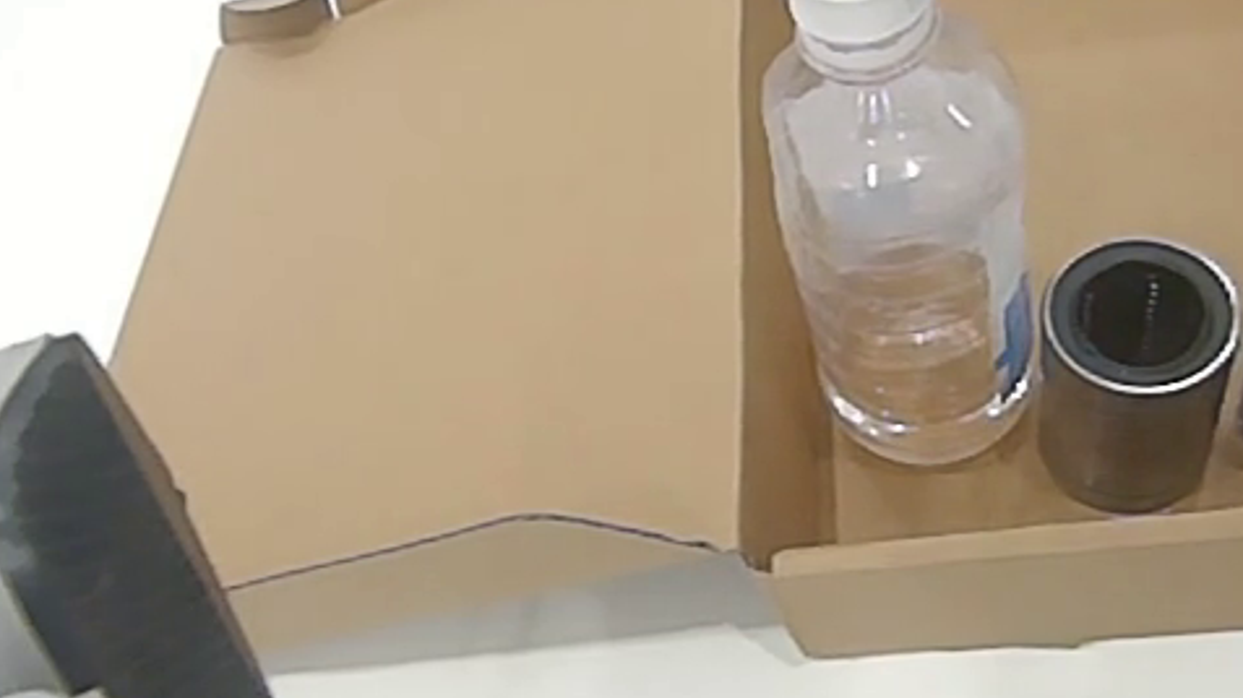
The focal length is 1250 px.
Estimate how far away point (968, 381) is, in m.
0.359
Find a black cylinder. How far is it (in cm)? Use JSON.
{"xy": [1140, 332], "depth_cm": 33.6}
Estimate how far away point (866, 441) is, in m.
0.390
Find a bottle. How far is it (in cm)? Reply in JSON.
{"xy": [895, 123], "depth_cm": 29.5}
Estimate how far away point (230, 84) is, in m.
0.555
